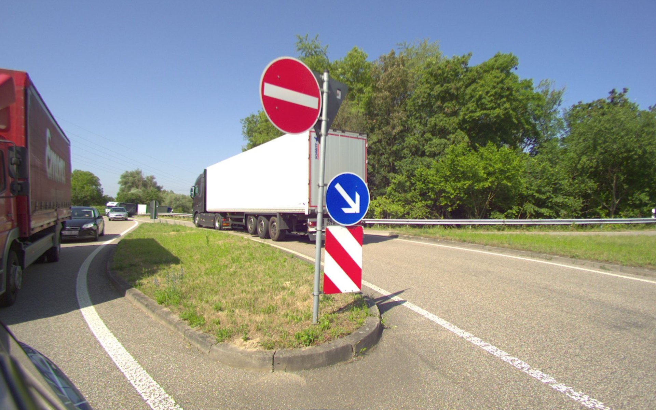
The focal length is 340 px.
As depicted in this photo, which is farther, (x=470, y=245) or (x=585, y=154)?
(x=585, y=154)

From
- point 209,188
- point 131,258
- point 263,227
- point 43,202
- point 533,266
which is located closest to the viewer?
point 43,202

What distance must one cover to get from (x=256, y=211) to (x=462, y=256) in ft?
29.2

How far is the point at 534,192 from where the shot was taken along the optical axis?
26.6 m

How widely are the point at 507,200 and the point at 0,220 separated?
3182cm

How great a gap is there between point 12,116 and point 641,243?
54.7 ft

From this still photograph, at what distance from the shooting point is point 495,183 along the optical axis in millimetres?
27164

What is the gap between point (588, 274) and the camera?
283 inches

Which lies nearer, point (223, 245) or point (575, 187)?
point (223, 245)

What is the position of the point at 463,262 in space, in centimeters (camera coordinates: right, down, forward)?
(359, 146, 870)

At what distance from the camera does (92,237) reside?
14.1m

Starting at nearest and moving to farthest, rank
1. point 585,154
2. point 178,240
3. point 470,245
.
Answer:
point 470,245 → point 178,240 → point 585,154

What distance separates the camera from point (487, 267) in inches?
315

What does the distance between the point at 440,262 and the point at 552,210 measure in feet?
78.1

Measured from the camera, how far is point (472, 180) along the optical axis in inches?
1074

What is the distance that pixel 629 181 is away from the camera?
2782 cm

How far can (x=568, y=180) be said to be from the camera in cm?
2647

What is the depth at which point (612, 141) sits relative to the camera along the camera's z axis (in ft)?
83.0

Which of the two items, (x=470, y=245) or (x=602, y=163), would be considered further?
(x=602, y=163)

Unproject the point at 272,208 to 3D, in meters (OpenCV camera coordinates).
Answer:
(-2.06, 0.20, 13.81)

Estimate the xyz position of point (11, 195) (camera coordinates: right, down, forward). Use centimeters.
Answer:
(-408, -10, 446)

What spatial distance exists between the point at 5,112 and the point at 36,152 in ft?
3.48

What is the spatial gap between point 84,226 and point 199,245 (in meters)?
5.90
